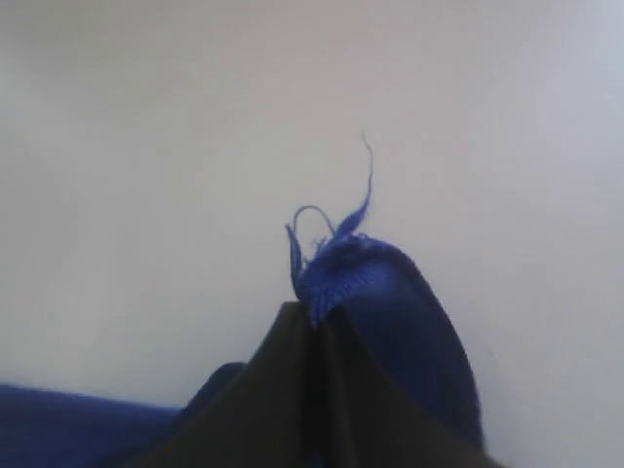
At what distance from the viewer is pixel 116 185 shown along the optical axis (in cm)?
28.8

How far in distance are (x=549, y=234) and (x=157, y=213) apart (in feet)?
0.72

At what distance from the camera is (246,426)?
68 millimetres

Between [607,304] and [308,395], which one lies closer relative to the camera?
[308,395]

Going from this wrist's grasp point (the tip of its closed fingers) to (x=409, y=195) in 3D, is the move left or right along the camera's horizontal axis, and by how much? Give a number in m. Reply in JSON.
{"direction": "right", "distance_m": 0.057}

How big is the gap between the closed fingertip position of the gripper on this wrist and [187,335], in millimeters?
151

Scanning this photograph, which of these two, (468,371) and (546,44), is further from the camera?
(546,44)

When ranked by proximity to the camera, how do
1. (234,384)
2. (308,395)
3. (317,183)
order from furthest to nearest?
(317,183) > (308,395) > (234,384)

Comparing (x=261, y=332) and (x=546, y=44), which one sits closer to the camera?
(x=261, y=332)

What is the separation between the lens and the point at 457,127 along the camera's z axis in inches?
11.26

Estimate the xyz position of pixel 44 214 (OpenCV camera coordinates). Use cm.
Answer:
(-15.6, 0.0, 28.5)

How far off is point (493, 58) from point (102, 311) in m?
0.27

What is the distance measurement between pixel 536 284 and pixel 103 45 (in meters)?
0.31

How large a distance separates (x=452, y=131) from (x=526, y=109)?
0.05 m

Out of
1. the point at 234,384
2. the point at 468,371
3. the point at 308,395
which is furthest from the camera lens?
the point at 468,371

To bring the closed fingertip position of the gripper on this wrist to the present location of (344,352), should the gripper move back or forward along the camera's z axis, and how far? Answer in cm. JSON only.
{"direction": "back", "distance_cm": 2.9}

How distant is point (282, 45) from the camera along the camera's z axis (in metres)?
0.32

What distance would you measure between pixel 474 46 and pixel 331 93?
9.4 centimetres

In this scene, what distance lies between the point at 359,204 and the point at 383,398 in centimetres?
20.1

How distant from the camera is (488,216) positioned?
266 mm

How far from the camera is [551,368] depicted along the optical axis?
23.7 cm

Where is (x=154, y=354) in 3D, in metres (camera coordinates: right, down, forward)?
(-0.081, 0.073, 0.251)

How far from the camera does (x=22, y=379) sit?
0.824ft

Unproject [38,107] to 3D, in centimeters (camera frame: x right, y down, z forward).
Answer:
(-17.4, -6.8, 31.1)

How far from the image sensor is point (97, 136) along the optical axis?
0.987 ft

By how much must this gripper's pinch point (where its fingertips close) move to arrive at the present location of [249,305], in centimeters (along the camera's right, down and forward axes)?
(-3.2, 1.7, 13.7)

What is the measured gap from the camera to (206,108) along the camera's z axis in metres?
0.30
